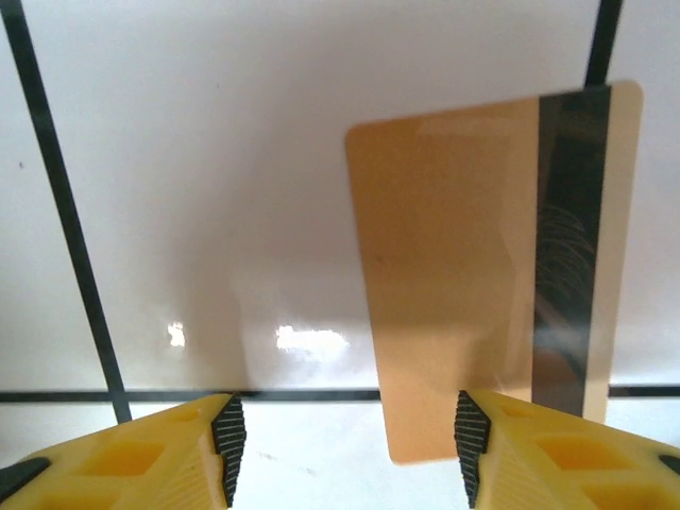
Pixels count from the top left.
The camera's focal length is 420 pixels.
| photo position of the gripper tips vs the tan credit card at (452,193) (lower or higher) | lower |
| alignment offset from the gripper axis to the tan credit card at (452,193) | right 0.8 inches / up 1.9 inches |
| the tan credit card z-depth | 3.2 inches |
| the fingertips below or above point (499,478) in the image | above |
